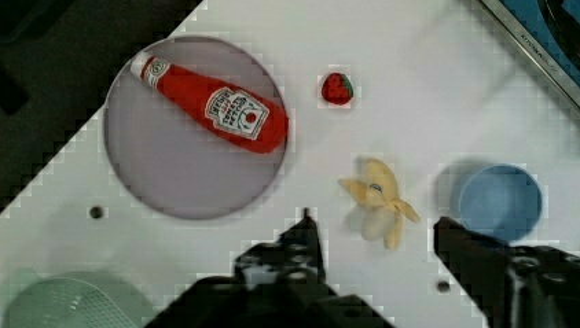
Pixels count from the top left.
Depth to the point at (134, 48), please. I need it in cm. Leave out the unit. 129.2
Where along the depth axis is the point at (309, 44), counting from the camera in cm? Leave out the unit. 57.5
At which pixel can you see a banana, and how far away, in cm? (378, 201), 57.6 centimetres
